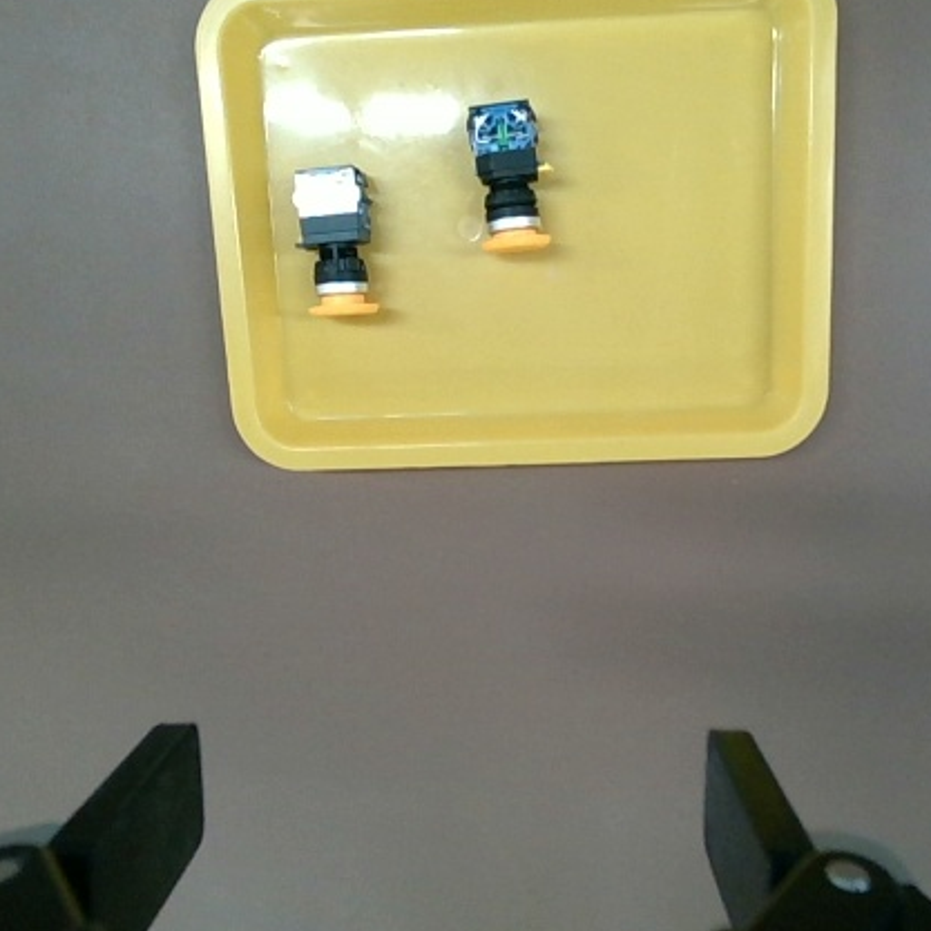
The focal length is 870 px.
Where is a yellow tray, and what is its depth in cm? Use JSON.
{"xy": [664, 336], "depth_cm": 50.2}
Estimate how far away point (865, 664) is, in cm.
53.2
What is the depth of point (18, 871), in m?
0.106
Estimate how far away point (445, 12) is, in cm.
46.7
